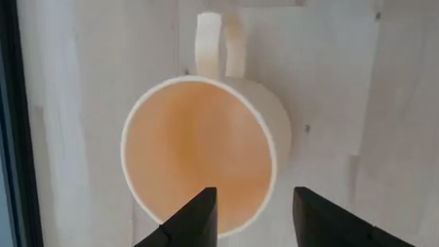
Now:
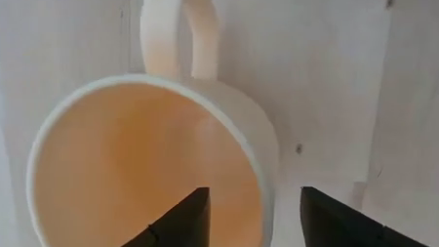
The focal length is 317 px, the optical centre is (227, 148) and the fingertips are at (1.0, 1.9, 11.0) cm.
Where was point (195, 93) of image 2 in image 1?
[231, 87]
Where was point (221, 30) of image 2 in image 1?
[249, 36]
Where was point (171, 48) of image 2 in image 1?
[215, 59]
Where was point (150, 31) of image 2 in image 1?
[201, 50]
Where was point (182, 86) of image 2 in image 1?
[222, 82]
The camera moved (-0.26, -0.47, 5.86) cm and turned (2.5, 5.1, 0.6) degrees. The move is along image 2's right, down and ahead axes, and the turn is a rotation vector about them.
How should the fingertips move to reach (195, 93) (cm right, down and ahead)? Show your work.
In image 1: (231, 87)
Lens distortion: small
With the camera's turn undone = (231, 87) rotated by (-2.5, -5.1, -0.6) degrees = (202, 101)
Disparity in y = 101 - 93 = 8 px, too small to triangulate
Depth ≈ 10.1 cm
Right of the camera = (x - centre x) * depth / focal length = (195 - 227) * 10.1 / 317 = -1.0 cm
Down from the camera = (y - centre y) * depth / focal length = (93 - 148) * 10.1 / 317 = -1.8 cm
Offset = (right, down, depth) - fingertips = (-1.0, -1.8, 10.1) - (1.0, 1.9, 11.0) = (-2.0, -3.7, -0.9) cm
Between the fingers? no
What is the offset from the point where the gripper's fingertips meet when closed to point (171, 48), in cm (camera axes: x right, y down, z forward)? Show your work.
In image 1: (215, 59)
Lens distortion: small
With the camera's turn undone = (215, 59) rotated by (-2.5, -5.1, -0.6) degrees = (186, 73)
Disparity in y = 73 - 48 = 25 px
Pixels from centre = 73 - 148 = -75 px
Depth = (focal length * move down - pixels from centre * move ahead) / disparity = (317 * (-0.47) - (-75) * 5.86) / 25 = (-148.99 - (-439.5)) / 25 = 290.51 / 25 = 11.6 cm
Right of the camera = (x - centre x) * depth / focal length = (171 - 227) * 11.6 / 317 = -2.0 cm
Down from the camera = (y - centre y) * depth / focal length = (48 - 148) * 11.6 / 317 = -3.7 cm
Offset = (right, down, depth) - fingertips = (-2.0, -3.7, 11.6) - (1.0, 1.9, 11.0) = (-3.0, -5.6, 0.6) cm
Between the fingers? no
